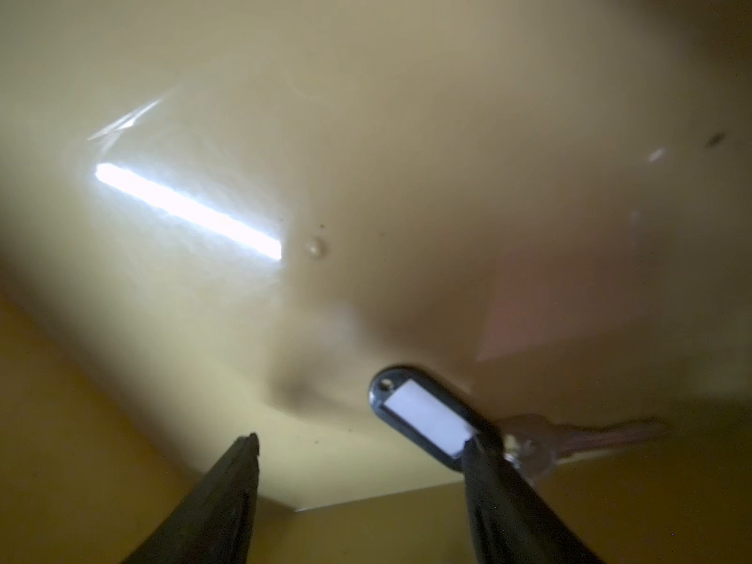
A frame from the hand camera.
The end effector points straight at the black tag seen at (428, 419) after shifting two centimetres to the right and one centimetre up.
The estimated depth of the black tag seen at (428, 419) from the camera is ten centimetres.
